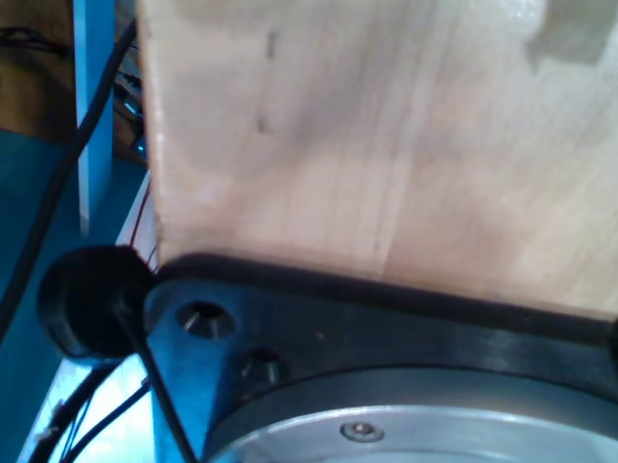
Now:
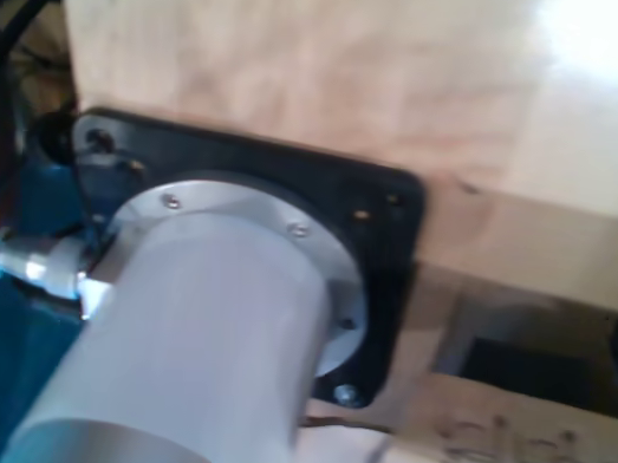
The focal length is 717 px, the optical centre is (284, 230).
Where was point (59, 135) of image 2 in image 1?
[111, 299]
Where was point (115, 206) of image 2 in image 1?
[222, 417]
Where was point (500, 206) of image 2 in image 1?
out of view
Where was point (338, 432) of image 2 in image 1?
out of view
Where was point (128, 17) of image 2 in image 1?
[310, 84]
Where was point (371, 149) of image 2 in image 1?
out of view
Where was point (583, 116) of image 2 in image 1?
out of view
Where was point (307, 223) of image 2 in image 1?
out of view
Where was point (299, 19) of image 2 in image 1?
out of view
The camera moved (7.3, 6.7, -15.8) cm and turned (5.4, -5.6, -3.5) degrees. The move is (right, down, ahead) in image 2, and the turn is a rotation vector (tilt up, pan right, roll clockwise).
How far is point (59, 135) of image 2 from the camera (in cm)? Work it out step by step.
Match in image 1: (111, 299)
Lens distortion: small
With the camera's turn undone = (111, 299) rotated by (-5.4, 5.6, 3.5) degrees = (176, 357)
Shift in y = 357 − 135 = 222 px
Pixels from centre = 357 − 230 = 127 px
Depth = (focal length × move down − pixels from centre × move ahead) / shift = (717 × 6.7 − 127 × (-15.8)) / 222 = (4803.9 − (-2006.6)) / 222 = 6810.5 / 222 = 30.7 cm
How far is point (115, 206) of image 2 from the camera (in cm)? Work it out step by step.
Match in image 1: (222, 417)
Lens distortion: small
With the camera's turn undone = (222, 417) rotated by (-5.4, 5.6, 3.5) degrees = (278, 488)
Shift in y = 488 − 206 = 282 px
Pixels from centre = 488 − 230 = 258 px
Depth = (focal length × move down − pixels from centre × move ahead) / shift = (717 × 6.7 − 258 × (-15.8)) / 282 = (4803.9 − (-4076.4)) / 282 = 8880.3 / 282 = 31.5 cm
